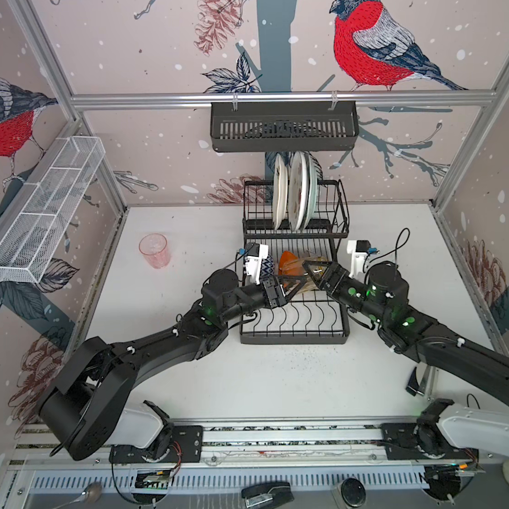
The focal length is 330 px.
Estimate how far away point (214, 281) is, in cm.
63.5
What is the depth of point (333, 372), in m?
0.85
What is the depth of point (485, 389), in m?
0.49
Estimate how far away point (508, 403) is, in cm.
47.0
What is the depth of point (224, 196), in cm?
125.8
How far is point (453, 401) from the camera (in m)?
0.66
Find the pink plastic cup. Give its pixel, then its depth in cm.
(156, 247), 103.1 cm
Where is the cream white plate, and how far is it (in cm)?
(280, 177), 76.2 cm
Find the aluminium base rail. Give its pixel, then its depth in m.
(326, 451), 0.738 m
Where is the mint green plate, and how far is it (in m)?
(306, 171), 0.767 m
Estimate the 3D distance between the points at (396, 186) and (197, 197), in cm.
73.8
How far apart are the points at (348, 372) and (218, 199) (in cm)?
74.1
